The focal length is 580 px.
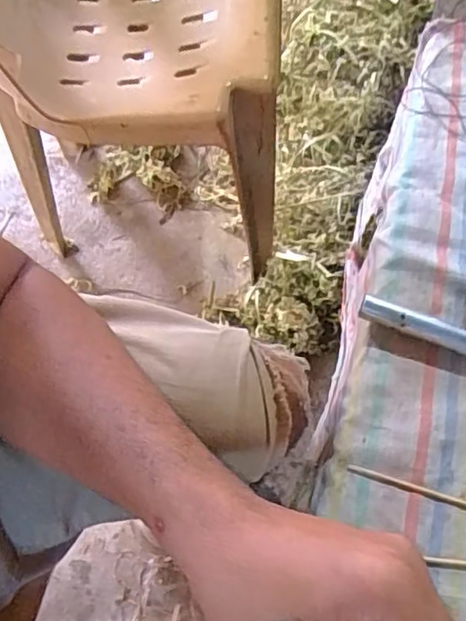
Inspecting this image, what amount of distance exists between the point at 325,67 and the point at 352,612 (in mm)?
1004

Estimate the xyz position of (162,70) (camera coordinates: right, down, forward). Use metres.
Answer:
(-0.093, -0.303, 0.793)

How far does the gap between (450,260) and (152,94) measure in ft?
1.556

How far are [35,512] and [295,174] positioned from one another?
773 mm

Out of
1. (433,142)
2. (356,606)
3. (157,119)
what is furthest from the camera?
(157,119)

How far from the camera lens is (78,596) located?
834mm

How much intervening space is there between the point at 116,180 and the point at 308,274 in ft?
1.437

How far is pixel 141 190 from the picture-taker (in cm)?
115.3

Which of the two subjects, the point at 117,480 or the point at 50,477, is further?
the point at 50,477

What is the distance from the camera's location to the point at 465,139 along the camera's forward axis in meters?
0.516

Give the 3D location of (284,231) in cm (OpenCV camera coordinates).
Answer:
(8.6, -13.1, 103.1)

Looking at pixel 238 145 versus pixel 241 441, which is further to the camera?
pixel 238 145

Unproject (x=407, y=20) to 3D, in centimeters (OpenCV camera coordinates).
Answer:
(28.3, -46.6, 103.5)

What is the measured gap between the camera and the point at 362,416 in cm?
40.7

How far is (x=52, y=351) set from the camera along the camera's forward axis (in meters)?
0.322

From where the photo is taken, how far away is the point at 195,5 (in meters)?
0.826

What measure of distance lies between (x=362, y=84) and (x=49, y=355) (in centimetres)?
85.3

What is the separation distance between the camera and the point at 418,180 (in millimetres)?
498

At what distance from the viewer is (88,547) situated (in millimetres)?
867

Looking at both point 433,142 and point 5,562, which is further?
point 433,142

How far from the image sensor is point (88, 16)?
857 mm

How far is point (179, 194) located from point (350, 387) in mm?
810

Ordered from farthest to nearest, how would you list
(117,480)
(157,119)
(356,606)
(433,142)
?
(157,119) → (433,142) → (117,480) → (356,606)
